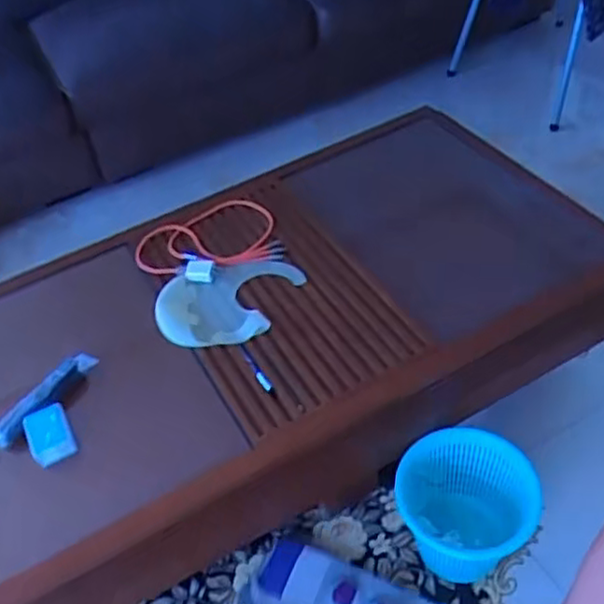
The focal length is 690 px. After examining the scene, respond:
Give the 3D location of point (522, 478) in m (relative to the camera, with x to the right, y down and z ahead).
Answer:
(0.413, 0.331, 1.303)

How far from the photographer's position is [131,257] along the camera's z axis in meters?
1.438

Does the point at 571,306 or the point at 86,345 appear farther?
the point at 86,345

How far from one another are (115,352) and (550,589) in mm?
1044

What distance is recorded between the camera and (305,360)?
1.225m

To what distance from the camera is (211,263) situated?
1411mm

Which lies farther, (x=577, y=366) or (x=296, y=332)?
(x=577, y=366)

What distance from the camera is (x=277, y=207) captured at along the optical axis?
5.181ft

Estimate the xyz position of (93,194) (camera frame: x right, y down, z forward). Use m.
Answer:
(-0.679, -0.350, 2.256)

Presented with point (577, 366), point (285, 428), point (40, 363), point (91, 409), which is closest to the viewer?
point (285, 428)

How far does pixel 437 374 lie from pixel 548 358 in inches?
9.68

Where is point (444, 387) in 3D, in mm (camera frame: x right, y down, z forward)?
(245, 148, 1194)

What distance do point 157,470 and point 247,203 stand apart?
62.6 cm

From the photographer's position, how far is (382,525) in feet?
4.572

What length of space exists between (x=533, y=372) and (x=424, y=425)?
0.737ft

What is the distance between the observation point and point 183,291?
1354mm

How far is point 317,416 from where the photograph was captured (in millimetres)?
1127

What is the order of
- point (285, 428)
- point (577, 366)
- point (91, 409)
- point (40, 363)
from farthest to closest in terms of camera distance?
point (40, 363) → point (577, 366) → point (91, 409) → point (285, 428)

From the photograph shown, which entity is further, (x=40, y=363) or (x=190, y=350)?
(x=40, y=363)

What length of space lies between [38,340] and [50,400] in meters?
0.437

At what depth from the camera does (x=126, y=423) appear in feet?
4.129

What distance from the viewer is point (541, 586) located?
4.220 ft

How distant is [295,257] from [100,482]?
1.850ft
